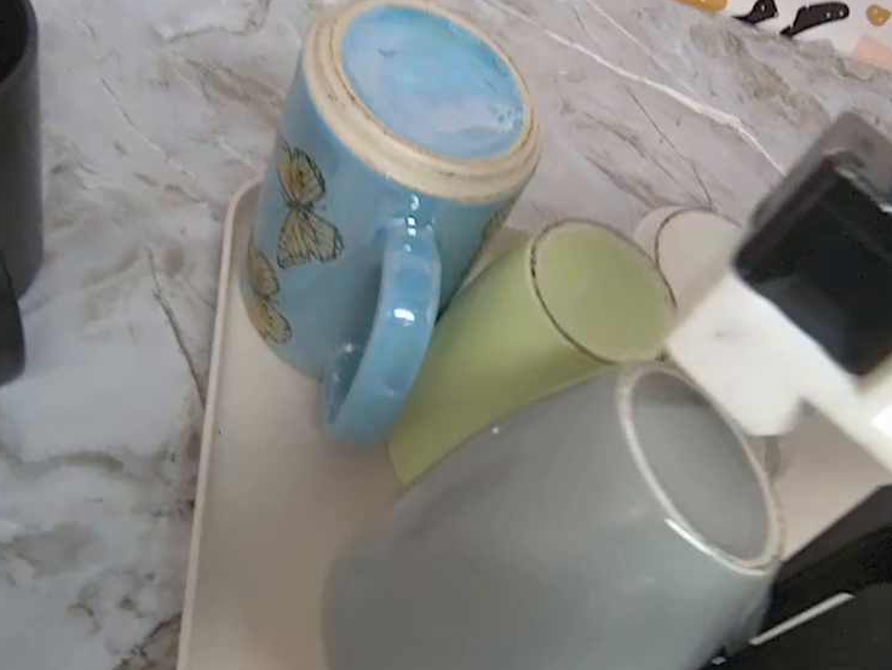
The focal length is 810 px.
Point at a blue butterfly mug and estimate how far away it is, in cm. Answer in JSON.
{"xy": [410, 136], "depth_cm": 24.4}
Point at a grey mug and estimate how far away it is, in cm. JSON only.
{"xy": [571, 560], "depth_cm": 16.6}
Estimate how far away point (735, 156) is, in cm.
52.9
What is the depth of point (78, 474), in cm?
27.5
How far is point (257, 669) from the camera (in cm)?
26.5
